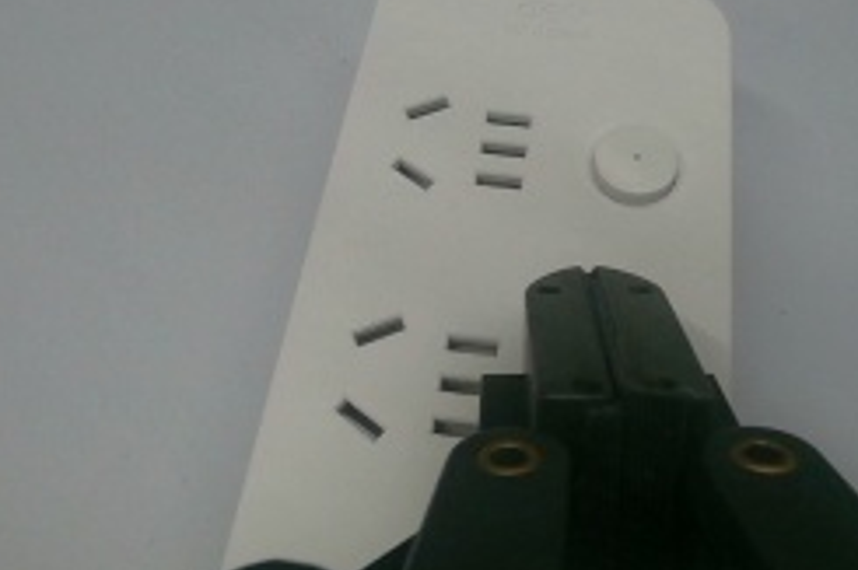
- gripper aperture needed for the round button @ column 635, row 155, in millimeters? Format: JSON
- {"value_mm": 14}
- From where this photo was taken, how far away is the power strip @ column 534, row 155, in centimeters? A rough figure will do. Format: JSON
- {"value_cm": 13}
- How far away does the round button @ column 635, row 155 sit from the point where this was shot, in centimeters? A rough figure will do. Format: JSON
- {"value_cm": 13}
